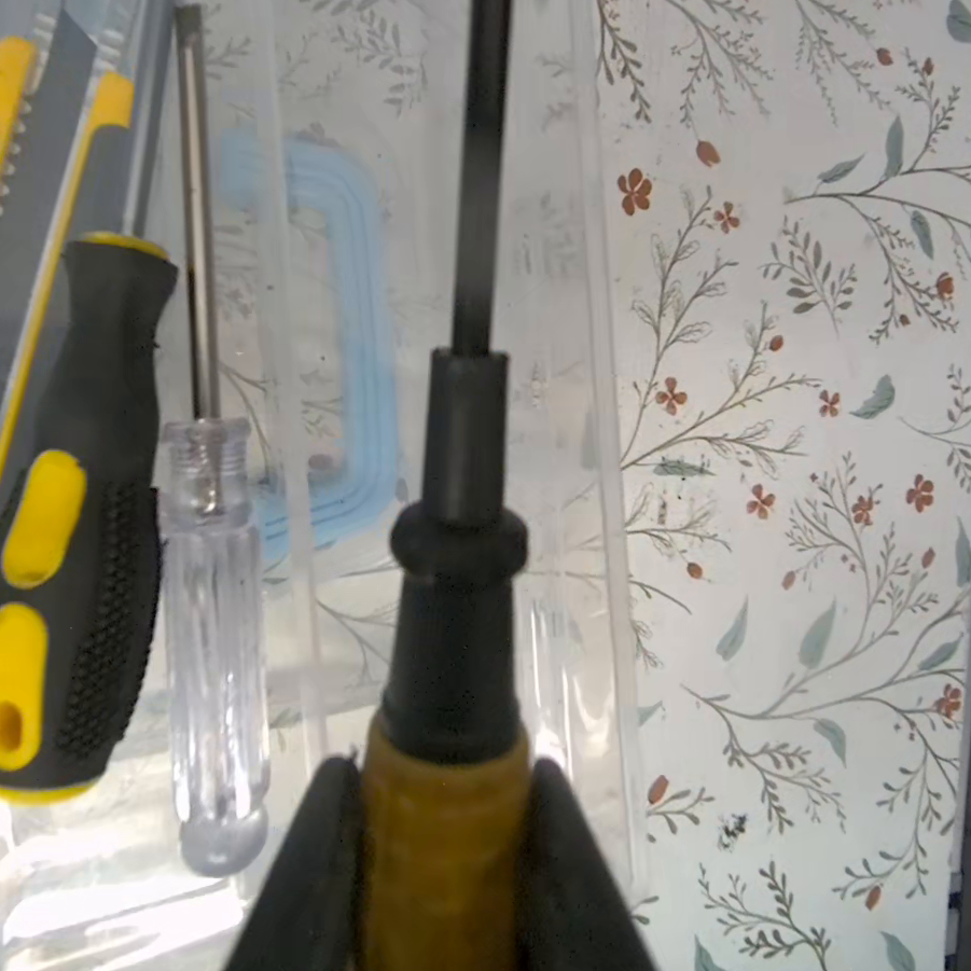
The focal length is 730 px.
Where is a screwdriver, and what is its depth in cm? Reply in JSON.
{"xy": [211, 608], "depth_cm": 12.7}
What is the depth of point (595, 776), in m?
0.288
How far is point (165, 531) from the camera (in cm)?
12.7
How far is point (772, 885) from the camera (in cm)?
31.5
